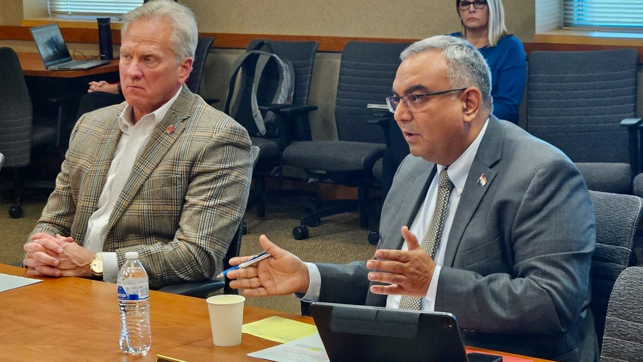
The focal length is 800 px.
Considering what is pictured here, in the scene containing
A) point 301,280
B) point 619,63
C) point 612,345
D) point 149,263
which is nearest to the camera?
point 612,345

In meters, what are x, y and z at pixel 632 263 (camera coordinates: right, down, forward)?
(0.84, 0.22, 2.17)

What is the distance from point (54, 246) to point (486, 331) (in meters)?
1.17

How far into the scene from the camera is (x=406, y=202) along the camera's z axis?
217 centimetres

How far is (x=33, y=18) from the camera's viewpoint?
7164 millimetres

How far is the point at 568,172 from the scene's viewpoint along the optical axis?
186cm

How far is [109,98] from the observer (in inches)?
214

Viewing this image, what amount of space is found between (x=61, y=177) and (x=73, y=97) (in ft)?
10.4

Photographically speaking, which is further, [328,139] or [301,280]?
[328,139]

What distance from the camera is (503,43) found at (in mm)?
4520

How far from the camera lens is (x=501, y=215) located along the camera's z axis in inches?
74.4

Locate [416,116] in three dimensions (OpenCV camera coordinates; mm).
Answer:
(241, -163, 2018)

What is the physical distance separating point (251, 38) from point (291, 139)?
1066 mm

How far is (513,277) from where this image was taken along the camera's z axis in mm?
1896

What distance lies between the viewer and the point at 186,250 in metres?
2.29

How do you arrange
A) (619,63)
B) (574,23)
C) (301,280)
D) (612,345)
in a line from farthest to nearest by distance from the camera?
(574,23), (619,63), (301,280), (612,345)

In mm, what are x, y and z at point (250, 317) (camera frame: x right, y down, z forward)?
(-162, 311, 1819)

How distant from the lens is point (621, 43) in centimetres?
472

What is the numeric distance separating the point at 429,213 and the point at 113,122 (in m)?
1.11

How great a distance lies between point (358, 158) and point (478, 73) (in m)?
2.64

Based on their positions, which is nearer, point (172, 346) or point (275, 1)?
point (172, 346)

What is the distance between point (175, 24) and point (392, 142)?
220cm
